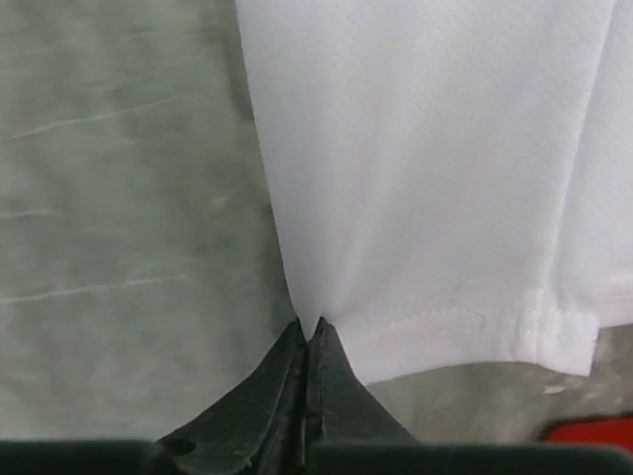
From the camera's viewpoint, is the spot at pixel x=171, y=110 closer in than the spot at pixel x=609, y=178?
yes
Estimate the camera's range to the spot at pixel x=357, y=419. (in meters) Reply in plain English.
In this image, the depth of the spot at pixel x=357, y=419 is roughly 0.083 metres.
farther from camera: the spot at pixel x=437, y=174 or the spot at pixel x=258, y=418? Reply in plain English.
Between the spot at pixel x=258, y=418 and the spot at pixel x=437, y=174, the one that lies farther from the camera is the spot at pixel x=437, y=174.
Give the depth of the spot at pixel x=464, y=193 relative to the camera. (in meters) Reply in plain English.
The spot at pixel x=464, y=193 is at a depth of 0.148 metres.
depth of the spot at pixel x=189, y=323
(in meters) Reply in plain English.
The camera depth at the spot at pixel x=189, y=323 is 0.159 metres.
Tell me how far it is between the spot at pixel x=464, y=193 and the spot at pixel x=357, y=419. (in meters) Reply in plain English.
The direct distance between the spot at pixel x=464, y=193 and the spot at pixel x=357, y=419 works out to 0.081 metres.
